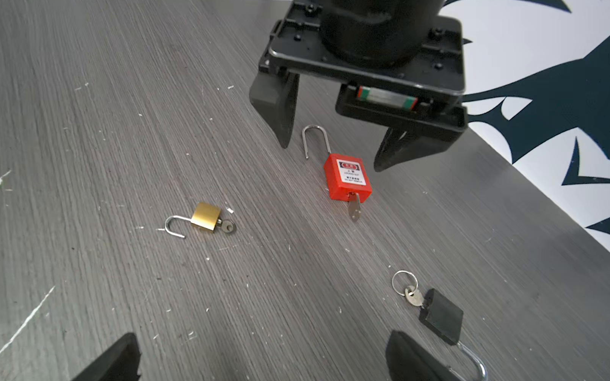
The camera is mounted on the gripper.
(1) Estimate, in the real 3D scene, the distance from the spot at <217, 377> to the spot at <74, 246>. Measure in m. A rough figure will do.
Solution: 0.13 m
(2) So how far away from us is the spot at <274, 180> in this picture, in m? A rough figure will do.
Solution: 0.26 m
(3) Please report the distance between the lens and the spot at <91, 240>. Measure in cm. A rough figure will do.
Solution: 17 cm
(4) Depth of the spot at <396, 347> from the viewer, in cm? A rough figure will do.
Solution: 9 cm
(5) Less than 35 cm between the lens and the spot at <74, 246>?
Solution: Yes
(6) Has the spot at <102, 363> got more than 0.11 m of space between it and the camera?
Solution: No
